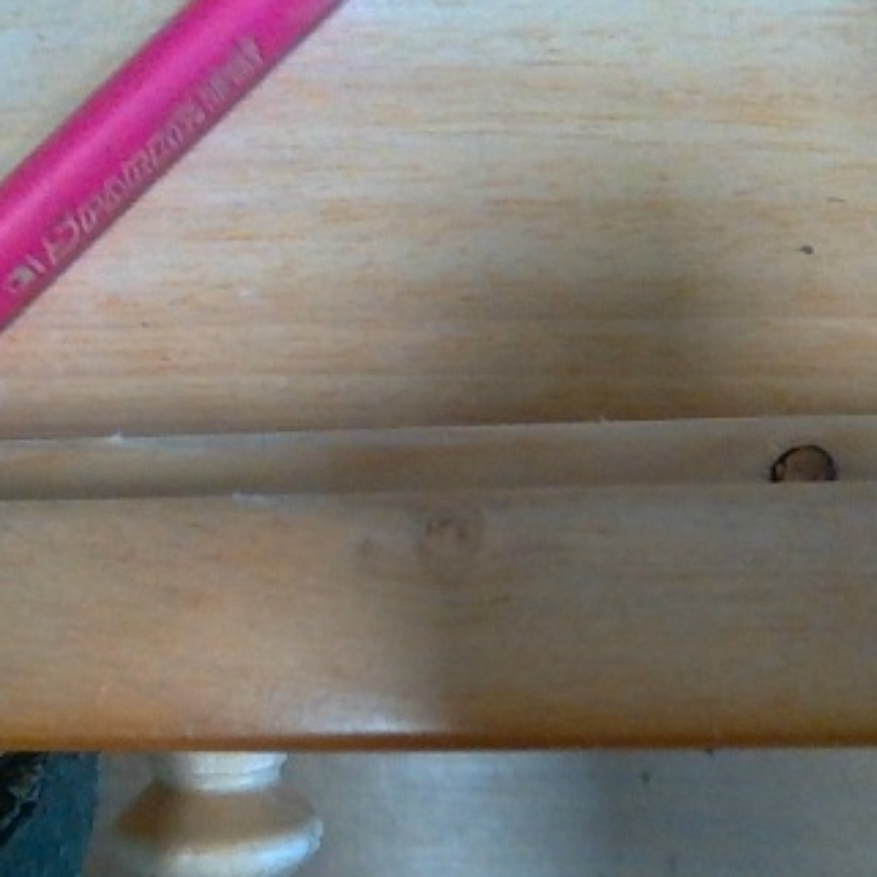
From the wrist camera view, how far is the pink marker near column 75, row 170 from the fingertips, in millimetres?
100 millimeters

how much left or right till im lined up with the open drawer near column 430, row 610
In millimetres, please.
Left: 8 millimeters

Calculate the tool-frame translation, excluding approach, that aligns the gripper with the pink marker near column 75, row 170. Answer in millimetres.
Left: 57 millimeters, up: 33 millimeters

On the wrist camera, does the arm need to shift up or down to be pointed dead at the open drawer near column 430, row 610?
Up

